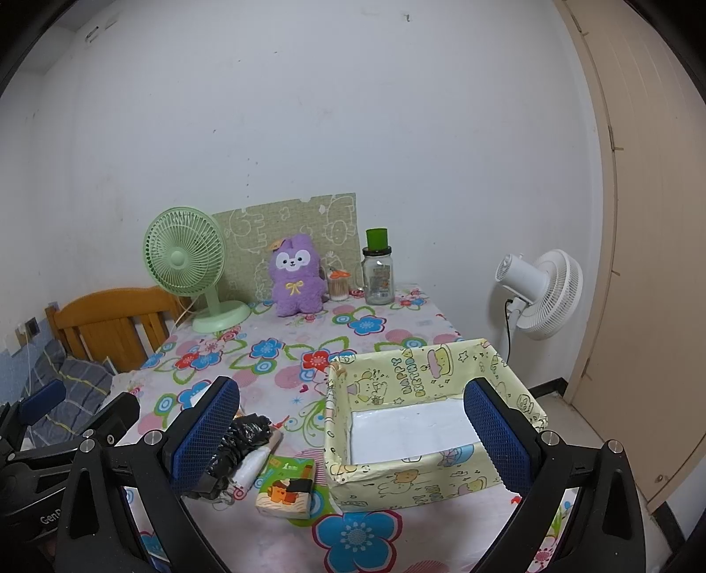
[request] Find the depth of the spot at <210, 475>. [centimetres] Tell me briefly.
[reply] It's about 22.1 cm away.
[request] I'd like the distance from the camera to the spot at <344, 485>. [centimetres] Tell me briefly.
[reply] The spot at <344, 485> sits about 17.2 cm away.
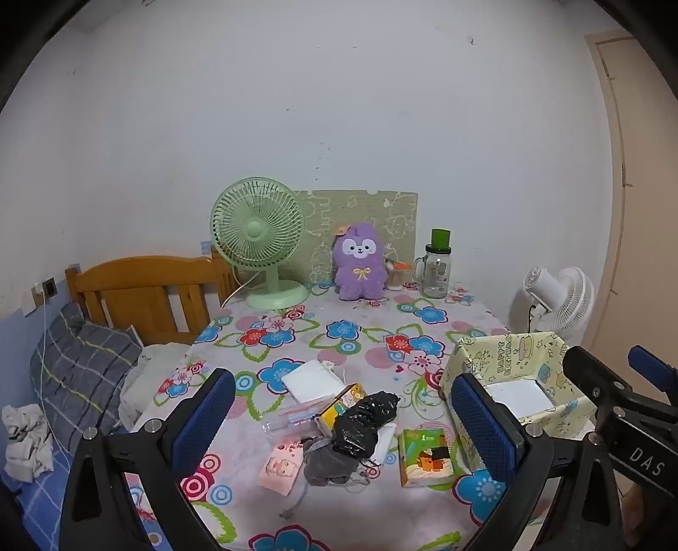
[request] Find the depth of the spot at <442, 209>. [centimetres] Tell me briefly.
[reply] It's about 74.1 cm away.
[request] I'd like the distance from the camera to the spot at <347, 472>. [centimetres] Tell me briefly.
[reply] The spot at <347, 472> sits about 22.7 cm away.
